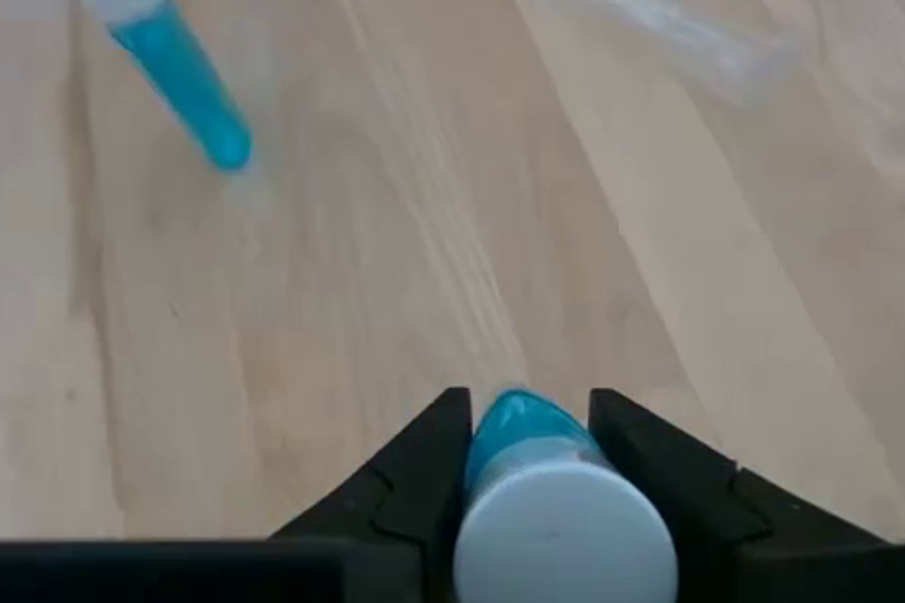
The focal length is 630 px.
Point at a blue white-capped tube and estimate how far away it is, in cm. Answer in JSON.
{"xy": [164, 60], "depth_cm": 19.1}
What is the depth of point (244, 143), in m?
0.236
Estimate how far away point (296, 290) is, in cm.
21.8
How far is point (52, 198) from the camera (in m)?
0.242
